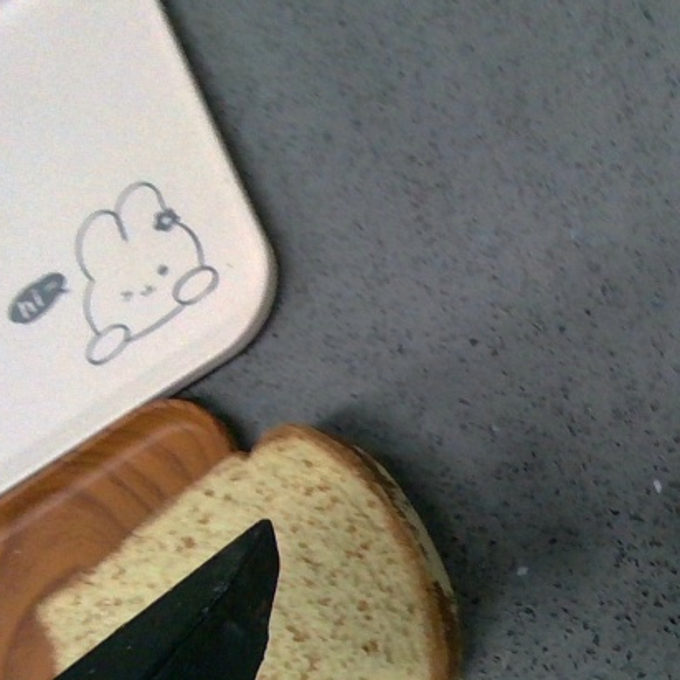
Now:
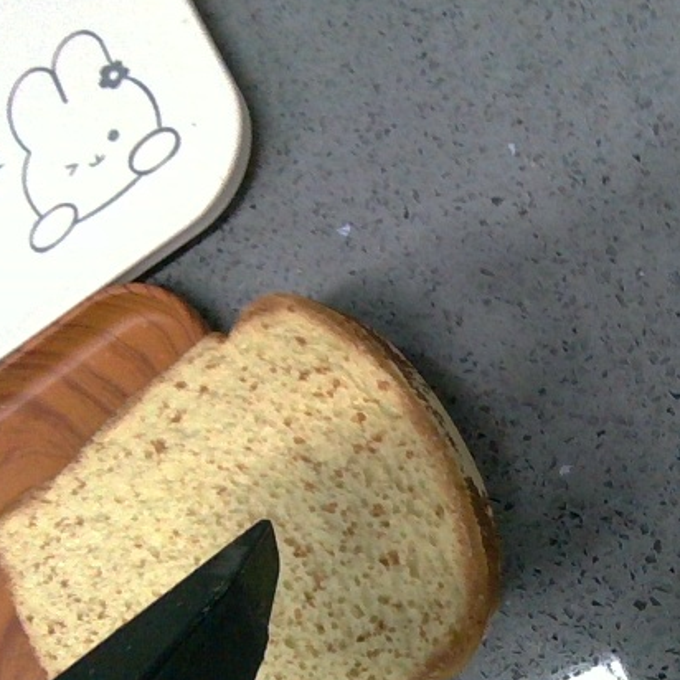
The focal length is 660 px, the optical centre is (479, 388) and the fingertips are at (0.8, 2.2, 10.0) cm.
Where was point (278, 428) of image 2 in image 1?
[286, 533]
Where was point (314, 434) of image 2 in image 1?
[314, 540]
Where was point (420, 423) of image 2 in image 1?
[398, 536]
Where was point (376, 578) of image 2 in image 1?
[358, 662]
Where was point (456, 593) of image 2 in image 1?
[422, 677]
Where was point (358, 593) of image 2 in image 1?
[344, 674]
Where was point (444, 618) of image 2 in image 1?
out of view
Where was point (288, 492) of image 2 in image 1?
[291, 587]
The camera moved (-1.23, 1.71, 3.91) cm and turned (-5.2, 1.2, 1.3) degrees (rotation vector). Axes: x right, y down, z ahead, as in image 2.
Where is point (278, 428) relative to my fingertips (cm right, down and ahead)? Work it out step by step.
Match in image 1: (286, 533)
Lens distortion: small
Corrected for the turn = (286, 533) rotated by (5.2, -1.2, -1.3) degrees = (277, 476)
Parallax in y = 476 − 428 = 48 px
Pixels from centre = 476 − 388 = 88 px
Depth = (focal length × move down − pixels from centre × move ahead) ÷ parallax = (660 × 1.71 − 88 × 3.91) ÷ 48 = (1128.6 − 344.08) ÷ 48 = 784.52 ÷ 48 = 16.3 cm
Right of the camera = (x − centre x) × depth ÷ focal length = (278 − 479) × 16.3 ÷ 660 = -5.0 cm
Down from the camera = (y − centre y) × depth ÷ focal length = (428 − 388) × 16.3 ÷ 660 = 1.0 cm
From the fingertips = (right, down, depth) − fingertips = (-5.0, 1.0, 16.3) − (0.8, 2.2, 10.0) = (-5.8, -1.2, 6.3) cm
Between the fingers? no
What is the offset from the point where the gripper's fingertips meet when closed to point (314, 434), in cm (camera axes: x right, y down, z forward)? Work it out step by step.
Match in image 1: (314, 540)
Lens distortion: small
Corrected for the turn = (314, 540) rotated by (5.2, -1.2, -1.3) degrees = (305, 482)
Parallax in y = 482 − 434 = 48 px
Pixels from centre = 482 − 388 = 94 px
Depth = (focal length × move down − pixels from centre × move ahead) ÷ parallax = (660 × 1.71 − 94 × 3.91) ÷ 48 = (1128.6 − 367.54) ÷ 48 = 761.06 ÷ 48 = 15.9 cm
Right of the camera = (x − centre x) × depth ÷ focal length = (314 − 479) × 15.9 ÷ 660 = -4.0 cm
Down from the camera = (y − centre y) × depth ÷ focal length = (434 − 388) × 15.9 ÷ 660 = 1.1 cm
From the fingertips = (right, down, depth) − fingertips = (-4.0, 1.1, 15.9) − (0.8, 2.2, 10.0) = (-4.8, -1.1, 5.9) cm
Between the fingers? no
